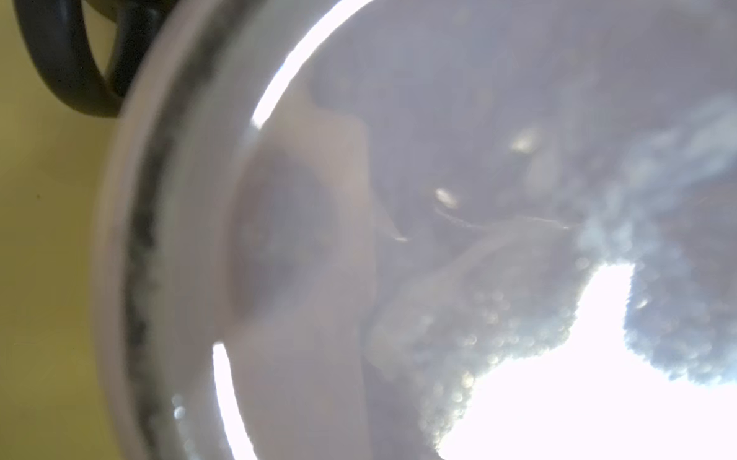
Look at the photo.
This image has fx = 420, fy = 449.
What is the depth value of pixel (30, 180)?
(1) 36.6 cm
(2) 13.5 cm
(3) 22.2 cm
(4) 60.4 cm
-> 2
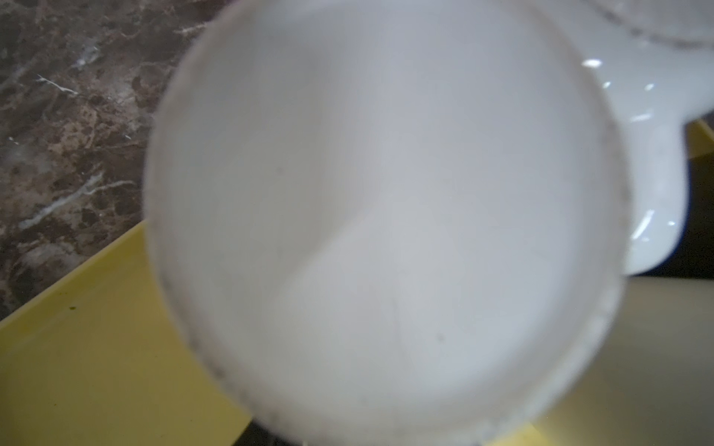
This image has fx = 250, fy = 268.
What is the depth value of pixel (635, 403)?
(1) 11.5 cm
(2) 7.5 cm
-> 2
